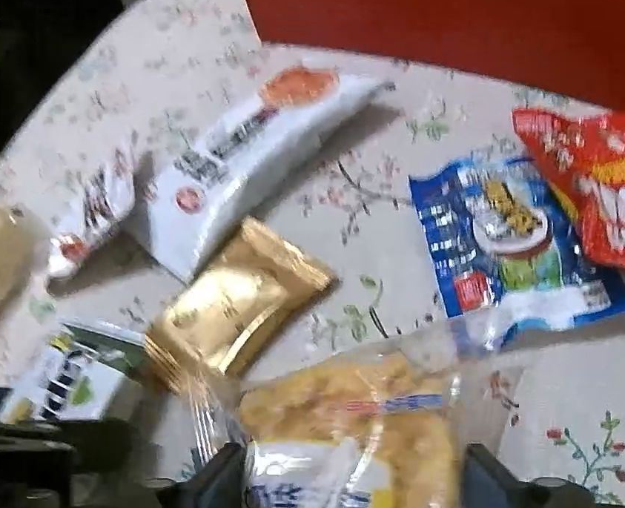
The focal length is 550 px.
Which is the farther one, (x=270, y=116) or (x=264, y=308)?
(x=270, y=116)

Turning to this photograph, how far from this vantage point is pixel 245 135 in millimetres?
265

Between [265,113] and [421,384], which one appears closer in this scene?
[421,384]

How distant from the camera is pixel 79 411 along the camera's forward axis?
0.18 metres

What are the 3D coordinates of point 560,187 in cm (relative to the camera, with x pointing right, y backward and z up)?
(9.6, -20.2, 2.8)

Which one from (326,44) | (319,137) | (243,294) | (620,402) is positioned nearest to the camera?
(620,402)

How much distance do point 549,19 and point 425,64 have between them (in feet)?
0.27

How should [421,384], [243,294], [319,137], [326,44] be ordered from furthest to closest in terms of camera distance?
[326,44] > [319,137] > [243,294] > [421,384]

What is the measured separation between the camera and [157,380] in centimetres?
21.7

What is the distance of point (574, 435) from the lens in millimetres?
165

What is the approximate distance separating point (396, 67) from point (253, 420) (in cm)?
23.3

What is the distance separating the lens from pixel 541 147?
8.31 inches

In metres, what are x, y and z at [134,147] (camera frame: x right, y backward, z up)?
(-0.107, -0.319, 0.065)

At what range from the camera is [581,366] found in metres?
0.18

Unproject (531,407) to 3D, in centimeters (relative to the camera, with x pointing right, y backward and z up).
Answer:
(7.6, -17.5, -5.2)

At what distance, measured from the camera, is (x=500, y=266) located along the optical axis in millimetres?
196

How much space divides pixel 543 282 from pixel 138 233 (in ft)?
0.60

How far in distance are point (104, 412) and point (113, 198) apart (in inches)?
4.87

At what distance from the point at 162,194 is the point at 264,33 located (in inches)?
5.80

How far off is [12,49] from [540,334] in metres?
0.56

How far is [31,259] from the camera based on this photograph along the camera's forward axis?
11.26 inches

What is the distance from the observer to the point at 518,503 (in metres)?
0.09
